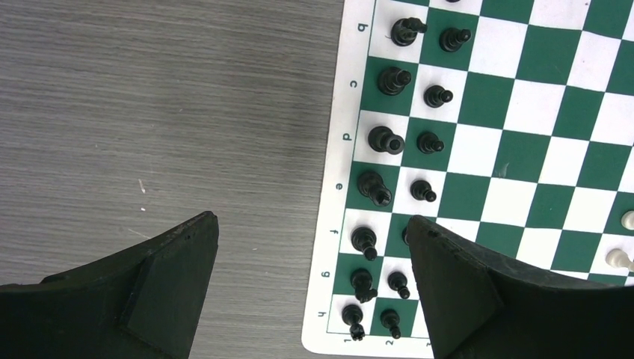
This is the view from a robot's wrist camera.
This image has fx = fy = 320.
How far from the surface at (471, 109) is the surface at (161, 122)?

They're about 8.8 inches apart.

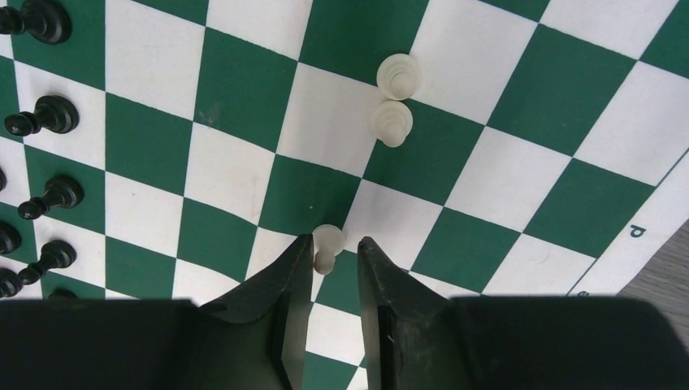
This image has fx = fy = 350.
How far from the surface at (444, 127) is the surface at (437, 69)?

They're about 0.9 inches apart.

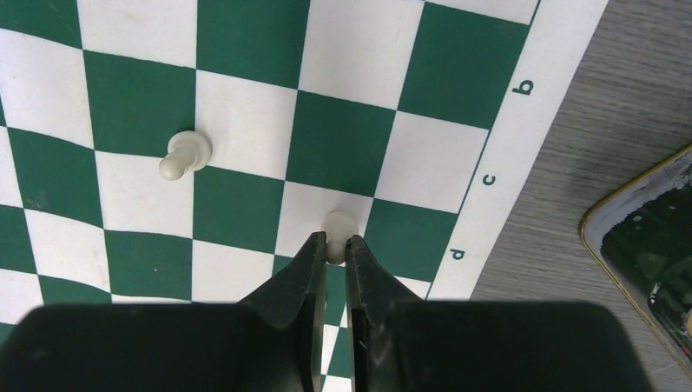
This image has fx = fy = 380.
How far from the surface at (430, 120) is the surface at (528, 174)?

They're about 1.8 inches apart.

